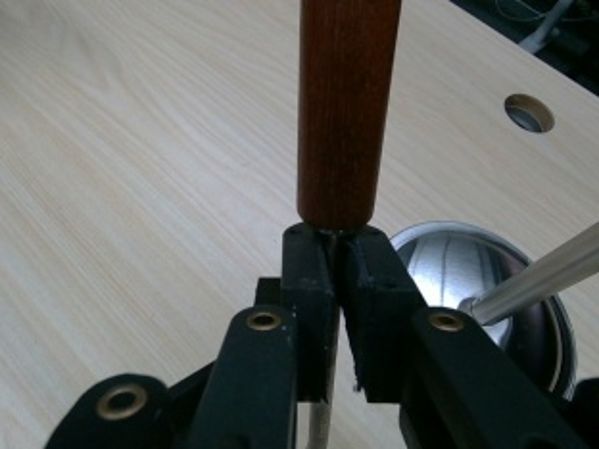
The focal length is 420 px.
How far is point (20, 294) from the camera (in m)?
0.245
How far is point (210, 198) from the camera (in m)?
0.294
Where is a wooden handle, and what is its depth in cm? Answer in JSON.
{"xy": [348, 25], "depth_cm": 7.2}
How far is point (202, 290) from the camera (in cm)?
26.3
